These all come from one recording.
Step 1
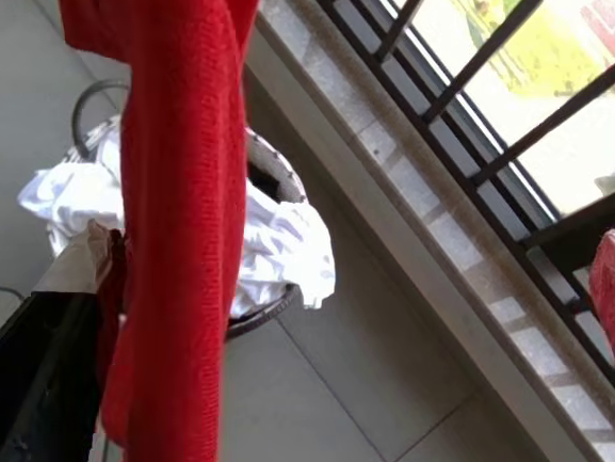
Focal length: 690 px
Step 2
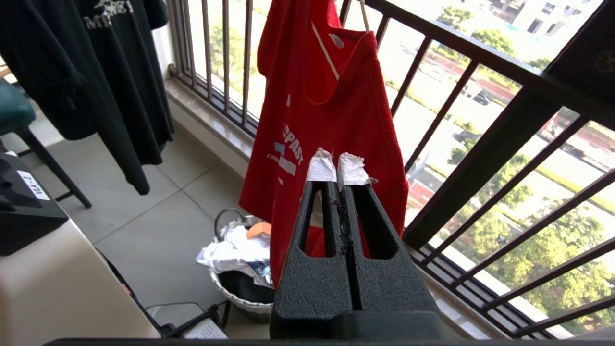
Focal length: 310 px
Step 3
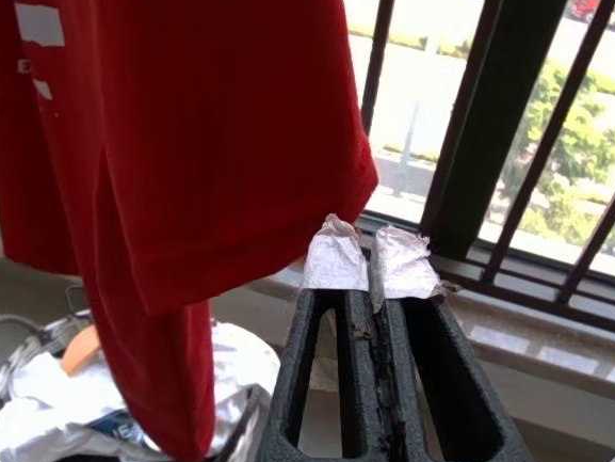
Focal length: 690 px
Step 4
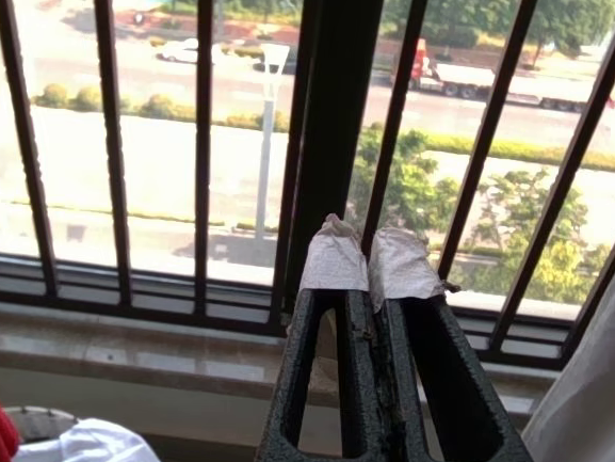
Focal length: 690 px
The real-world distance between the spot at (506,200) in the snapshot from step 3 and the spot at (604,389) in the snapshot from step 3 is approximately 34.4 cm.
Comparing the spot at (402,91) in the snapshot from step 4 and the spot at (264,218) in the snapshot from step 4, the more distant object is the spot at (264,218) in the snapshot from step 4.
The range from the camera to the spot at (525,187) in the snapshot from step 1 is 106.7 cm.
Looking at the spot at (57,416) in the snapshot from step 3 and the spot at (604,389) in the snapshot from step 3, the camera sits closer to the spot at (57,416) in the snapshot from step 3.
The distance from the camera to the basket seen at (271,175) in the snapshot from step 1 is 103.1 cm.
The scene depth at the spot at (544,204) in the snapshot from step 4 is 103.3 cm.
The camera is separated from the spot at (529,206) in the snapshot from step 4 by 103.5 cm.
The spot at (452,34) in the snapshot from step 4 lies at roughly 87.9 cm from the camera.
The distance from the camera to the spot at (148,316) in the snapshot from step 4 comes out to 116.8 cm.
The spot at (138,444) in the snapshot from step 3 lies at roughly 91.2 cm from the camera.
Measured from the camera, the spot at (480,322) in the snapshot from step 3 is 114.5 cm away.
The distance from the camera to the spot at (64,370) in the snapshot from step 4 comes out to 111.3 cm.
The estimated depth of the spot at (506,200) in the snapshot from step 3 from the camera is 106.2 cm.
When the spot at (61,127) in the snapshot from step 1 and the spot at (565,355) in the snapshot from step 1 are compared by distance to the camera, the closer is the spot at (565,355) in the snapshot from step 1.
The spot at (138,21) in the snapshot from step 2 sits 73.4 cm from the camera.
